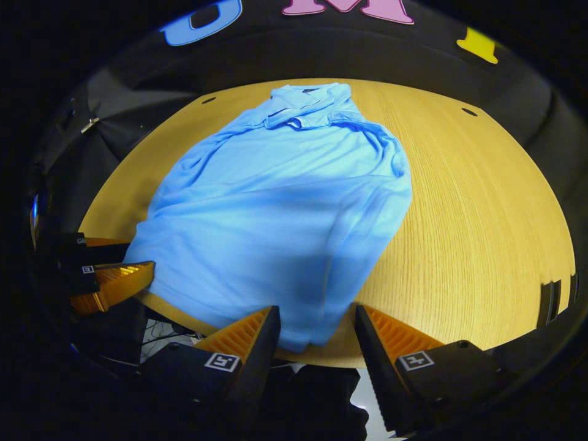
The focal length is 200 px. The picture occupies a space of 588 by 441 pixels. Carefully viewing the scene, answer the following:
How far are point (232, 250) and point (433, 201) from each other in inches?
8.27

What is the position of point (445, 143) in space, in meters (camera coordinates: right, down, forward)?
(0.243, -0.148, 0.229)

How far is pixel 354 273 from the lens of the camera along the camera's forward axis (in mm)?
141

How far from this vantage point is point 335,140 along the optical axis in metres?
0.237

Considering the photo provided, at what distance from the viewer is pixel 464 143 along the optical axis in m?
0.228

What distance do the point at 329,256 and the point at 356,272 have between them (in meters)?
0.026

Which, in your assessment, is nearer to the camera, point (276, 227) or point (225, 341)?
point (225, 341)

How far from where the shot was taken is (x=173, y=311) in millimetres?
145

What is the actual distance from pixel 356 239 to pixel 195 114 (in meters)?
0.582

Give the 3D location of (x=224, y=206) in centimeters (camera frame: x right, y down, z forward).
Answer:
(-7.3, -1.6, 19.6)

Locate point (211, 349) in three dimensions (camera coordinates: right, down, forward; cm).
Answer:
(-4.7, 7.6, 7.7)

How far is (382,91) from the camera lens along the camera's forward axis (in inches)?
15.52

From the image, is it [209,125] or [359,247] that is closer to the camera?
[359,247]

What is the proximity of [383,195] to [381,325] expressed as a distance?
13.1cm

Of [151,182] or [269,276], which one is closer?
[269,276]

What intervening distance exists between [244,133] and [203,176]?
4.23 inches

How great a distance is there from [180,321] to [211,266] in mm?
73

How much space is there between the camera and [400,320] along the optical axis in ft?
0.380

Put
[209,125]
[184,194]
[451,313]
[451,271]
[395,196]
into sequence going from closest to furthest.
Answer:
[451,313] < [451,271] < [395,196] < [184,194] < [209,125]

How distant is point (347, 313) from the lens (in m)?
0.129

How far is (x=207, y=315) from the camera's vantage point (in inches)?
5.49

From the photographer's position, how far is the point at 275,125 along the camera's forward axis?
0.274m

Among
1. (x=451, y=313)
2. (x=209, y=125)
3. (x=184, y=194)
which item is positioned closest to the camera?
(x=451, y=313)
